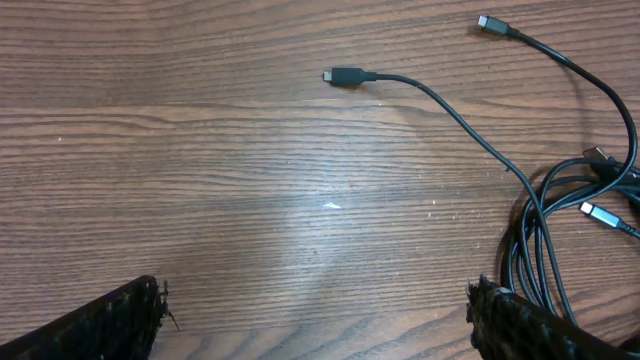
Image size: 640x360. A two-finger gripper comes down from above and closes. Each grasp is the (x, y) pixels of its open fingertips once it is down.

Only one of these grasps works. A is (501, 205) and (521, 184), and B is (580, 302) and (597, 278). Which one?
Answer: A

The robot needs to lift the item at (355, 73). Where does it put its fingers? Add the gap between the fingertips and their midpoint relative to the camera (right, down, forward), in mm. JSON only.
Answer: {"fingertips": [[460, 190], [526, 169]], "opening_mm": 62, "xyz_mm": [136, 0, 255]}

